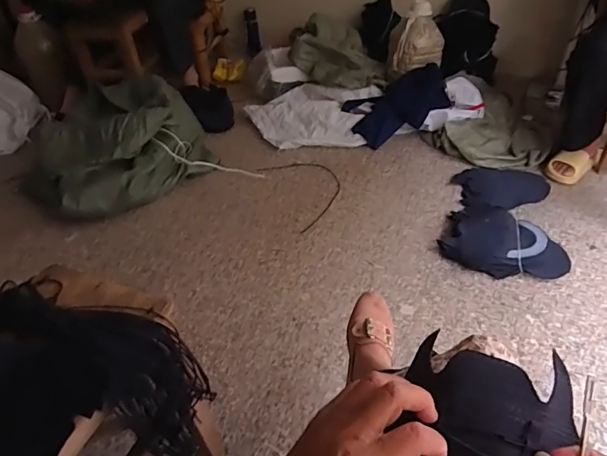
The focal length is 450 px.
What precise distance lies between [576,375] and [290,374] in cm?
58.6

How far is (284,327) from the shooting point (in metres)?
1.044

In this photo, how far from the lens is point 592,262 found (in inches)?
44.35

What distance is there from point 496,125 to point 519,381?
4.666 feet

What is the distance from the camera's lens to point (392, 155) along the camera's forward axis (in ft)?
5.072

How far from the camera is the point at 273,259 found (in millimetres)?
1205

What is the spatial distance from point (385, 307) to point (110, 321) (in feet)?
1.468

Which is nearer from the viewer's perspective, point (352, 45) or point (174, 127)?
point (174, 127)

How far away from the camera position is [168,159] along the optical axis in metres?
1.402

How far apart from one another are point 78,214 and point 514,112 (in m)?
1.494

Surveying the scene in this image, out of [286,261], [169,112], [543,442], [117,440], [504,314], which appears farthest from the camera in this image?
[169,112]

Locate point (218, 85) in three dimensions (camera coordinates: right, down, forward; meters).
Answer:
(-0.349, -0.590, 1.868)

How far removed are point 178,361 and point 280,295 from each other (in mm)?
517

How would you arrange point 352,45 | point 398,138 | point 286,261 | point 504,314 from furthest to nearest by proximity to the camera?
point 352,45, point 398,138, point 286,261, point 504,314

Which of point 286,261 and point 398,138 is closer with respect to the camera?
point 286,261

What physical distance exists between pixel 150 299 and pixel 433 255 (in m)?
0.798

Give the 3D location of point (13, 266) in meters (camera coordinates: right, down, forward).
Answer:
(-0.733, 0.096, 1.175)

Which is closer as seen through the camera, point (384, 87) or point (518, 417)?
point (518, 417)

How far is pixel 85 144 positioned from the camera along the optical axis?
51.07 inches

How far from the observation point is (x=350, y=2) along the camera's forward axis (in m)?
2.169

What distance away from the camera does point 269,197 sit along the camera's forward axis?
1403 millimetres

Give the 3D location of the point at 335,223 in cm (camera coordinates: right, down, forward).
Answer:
(9.5, -1.3, 129.1)

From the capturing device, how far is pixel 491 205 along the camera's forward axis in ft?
4.102
